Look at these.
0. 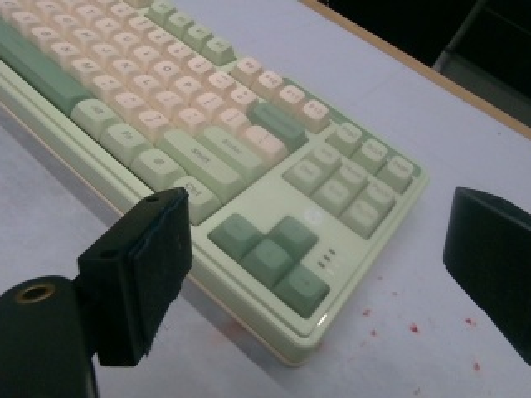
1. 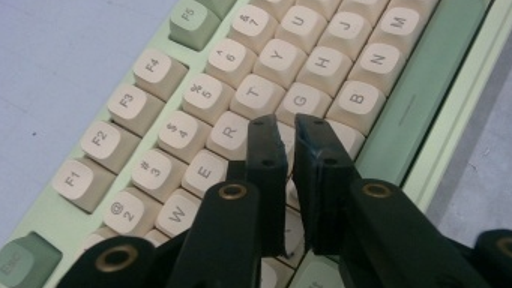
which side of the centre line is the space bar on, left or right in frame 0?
left
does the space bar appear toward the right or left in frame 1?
right
